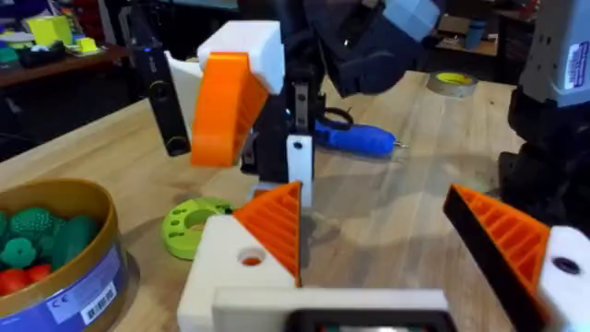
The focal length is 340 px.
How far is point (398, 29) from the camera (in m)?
0.287
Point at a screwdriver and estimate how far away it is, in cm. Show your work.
Position in the image: (365, 139)
Opposite edges: (359, 153), (363, 125)
Span in pixels = √((363 − 359)² + (153 − 125)²) = 28 px
Real span ≈ 4.5 cm
Distance = focal length × real span ÷ span in pixels = 340 × 4.5 ÷ 28 = 54.6 cm
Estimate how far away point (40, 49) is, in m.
1.211
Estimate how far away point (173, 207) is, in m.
0.403
